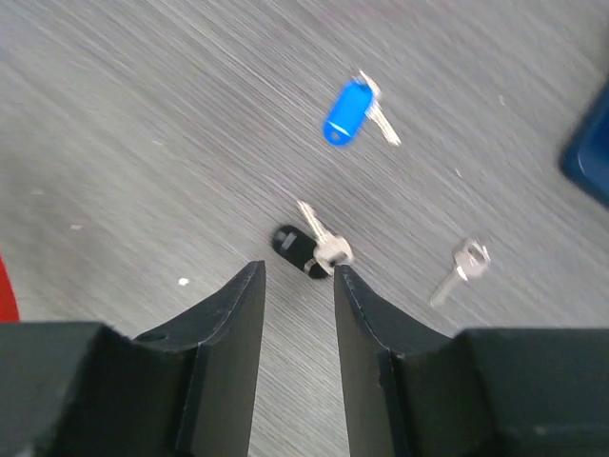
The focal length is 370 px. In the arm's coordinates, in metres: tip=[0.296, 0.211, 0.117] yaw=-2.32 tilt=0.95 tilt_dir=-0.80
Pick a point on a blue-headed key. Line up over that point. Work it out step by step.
Blue-headed key: at (343, 123)
Going straight down, the gripper lands at: (292, 266)
Gap right in the image ≈ 0.035 m
Gap up in the image ≈ 0.098 m
Image right, in the arm's axes = (cos(yaw), sin(yaw)) = (cos(-2.32), sin(-2.32)) = (-0.681, -0.732)
Image up, in the arm's axes = (-sin(yaw), cos(yaw)) = (0.732, -0.681)
Move = gap right × image right + gap up × image up = 0.035 × (-0.681, -0.732) + 0.098 × (0.732, -0.681) = (0.048, -0.092) m
New position = tip + move = (0.296, 0.211) + (0.048, -0.092) = (0.344, 0.119) m
Distance to move = √(0.048² + (-0.092)²) = 0.104 m
Already lined up (within 0.02 m)? 0.104 ≥ 0.02, so no
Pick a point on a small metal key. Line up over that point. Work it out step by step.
Small metal key: at (472, 259)
Going straight down, the gripper lands at: (292, 266)
Gap right in the image ≈ 0.126 m
Gap up in the image ≈ 0.005 m
Image right, in the arm's axes = (cos(yaw), sin(yaw)) = (cos(-2.32), sin(-2.32)) = (-0.681, -0.732)
Image up, in the arm's axes = (-sin(yaw), cos(yaw)) = (0.732, -0.681)
Move = gap right × image right + gap up × image up = 0.126 × (-0.681, -0.732) + 0.005 × (0.732, -0.681) = (-0.082, -0.096) m
New position = tip + move = (0.296, 0.211) + (-0.082, -0.096) = (0.214, 0.115) m
Distance to move = √((-0.082)² + (-0.096)²) = 0.126 m
Already lined up (within 0.02 m)? 0.126 ≥ 0.02, so no
